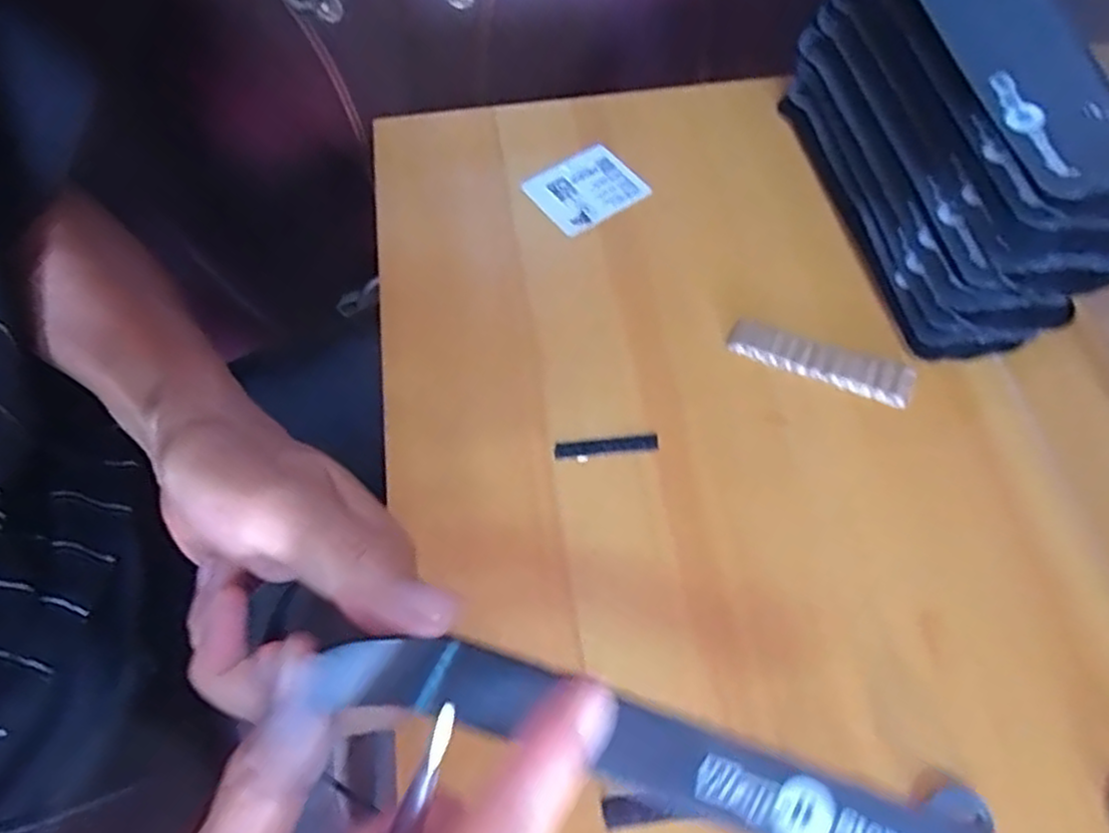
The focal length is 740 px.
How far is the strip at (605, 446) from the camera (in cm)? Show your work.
Opposite edges: (553, 454), (658, 443)
Actual size ≈ 4.8 cm
Size in the image = √((658 - 553)² + (454 - 443)²) = 106 px
Depth = focal length · actual size / size in the image = 740 · 4.8 / 106 = 33.5 cm
